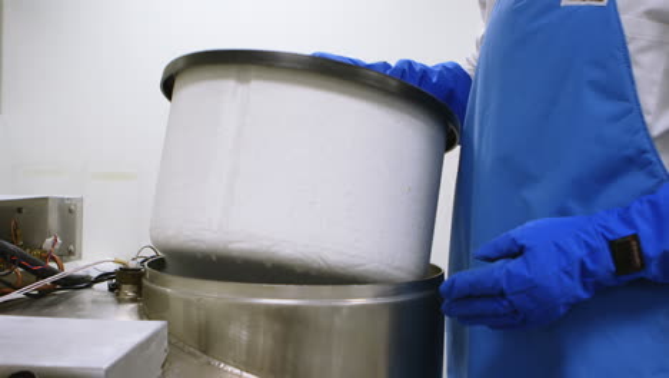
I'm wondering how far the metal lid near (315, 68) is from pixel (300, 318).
Just about 33.7 centimetres.
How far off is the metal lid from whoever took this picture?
I'd say 66.8 centimetres.
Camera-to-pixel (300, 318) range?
That's 65.9 centimetres.
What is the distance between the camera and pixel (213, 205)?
Its depth is about 67.0 centimetres.
